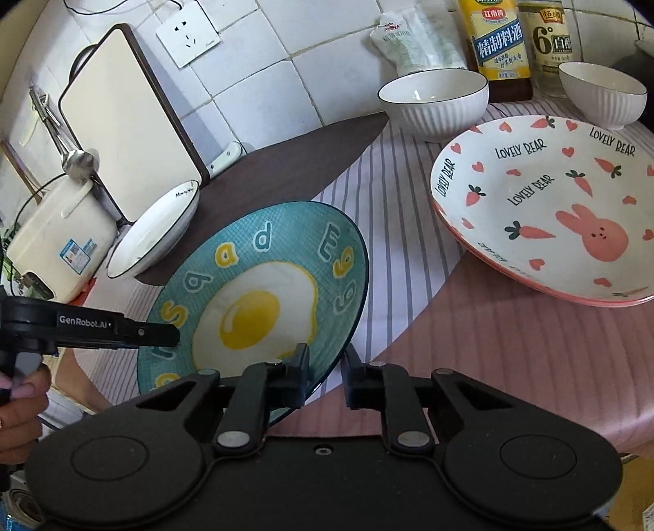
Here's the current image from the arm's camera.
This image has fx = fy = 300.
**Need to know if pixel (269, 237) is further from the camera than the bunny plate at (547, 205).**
Yes.

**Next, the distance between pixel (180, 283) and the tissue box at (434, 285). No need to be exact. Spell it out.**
No tissue box in view.

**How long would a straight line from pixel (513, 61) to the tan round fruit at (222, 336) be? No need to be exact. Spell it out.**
Tan round fruit not found.

